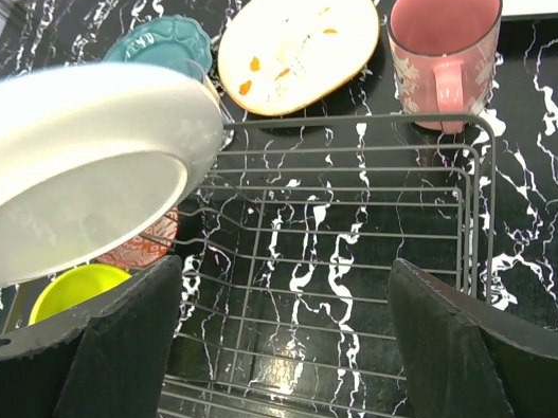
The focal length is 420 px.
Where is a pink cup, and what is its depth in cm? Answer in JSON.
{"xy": [444, 25], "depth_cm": 36.7}
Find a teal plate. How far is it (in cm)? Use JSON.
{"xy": [166, 40], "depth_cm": 59.5}
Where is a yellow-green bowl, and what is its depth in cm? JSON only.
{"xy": [82, 284], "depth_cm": 39.6}
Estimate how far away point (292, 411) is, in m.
0.38
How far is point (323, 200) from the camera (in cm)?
43.7
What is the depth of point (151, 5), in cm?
65.7
